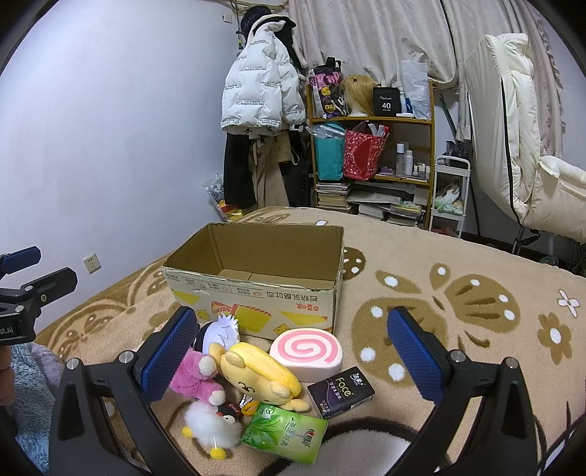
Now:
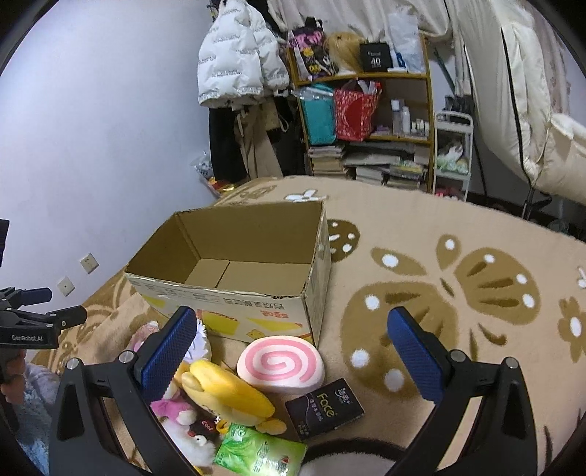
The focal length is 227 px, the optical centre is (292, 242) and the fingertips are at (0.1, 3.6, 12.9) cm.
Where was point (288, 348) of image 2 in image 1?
[315, 337]
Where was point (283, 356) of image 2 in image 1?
[310, 343]
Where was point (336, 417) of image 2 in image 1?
[352, 396]
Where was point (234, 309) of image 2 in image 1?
[272, 303]
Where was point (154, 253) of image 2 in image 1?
[186, 256]
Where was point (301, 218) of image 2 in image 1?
[323, 239]
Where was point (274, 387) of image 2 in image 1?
[303, 368]
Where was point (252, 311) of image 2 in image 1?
[288, 304]
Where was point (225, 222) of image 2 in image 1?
[253, 236]
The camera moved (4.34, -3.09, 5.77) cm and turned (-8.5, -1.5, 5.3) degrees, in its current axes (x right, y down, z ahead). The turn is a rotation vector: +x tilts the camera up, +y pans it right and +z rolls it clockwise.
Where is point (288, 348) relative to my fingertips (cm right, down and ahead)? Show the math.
Same point in image 1: (315, 337)
Lens distortion: small
Without the rotation = (315, 337) rotated by (8.5, 1.5, -5.3) degrees = (327, 297)
Disparity in y = 297 − 348 = -51 px
Pixels from centre = 297 − 242 = 55 px
Depth = (focal length × move down − pixels from centre × move ahead) ÷ disparity = (227 × (-3.09) − 55 × 5.77) ÷ (-51) = (-701.43 − 317.35) ÷ (-51) = -1018.78 ÷ (-51) = 20.0 cm
Right of the camera ≈ -0.4 cm
Down from the camera ≈ 10.2 cm
Offset = (right, down, depth) − fingertips = (-0.4, 10.2, 20.0) − (0.1, 3.6, 12.9) = (-0.5, 6.6, 7.1) cm
Between the fingers? no
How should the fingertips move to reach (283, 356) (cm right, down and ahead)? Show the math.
Same point in image 1: (310, 343)
Lens distortion: small
Without the rotation = (310, 343) rotated by (8.5, 1.5, -5.3) degrees = (322, 303)
Disparity in y = 303 − 356 = -53 px
Pixels from centre = 303 − 242 = 61 px
Depth = (focal length × move down − pixels from centre × move ahead) ÷ disparity = (227 × (-3.09) − 61 × 5.77) ÷ (-53) = (-701.43 − 351.97) ÷ (-53) = -1053.4 ÷ (-53) = 19.9 cm
Right of the camera ≈ -0.9 cm
Down from the camera ≈ 11.0 cm
Offset = (right, down, depth) − fingertips = (-0.9, 11.0, 19.9) − (0.1, 3.6, 12.9) = (-1.0, 7.4, 7.0) cm
Between the fingers? no
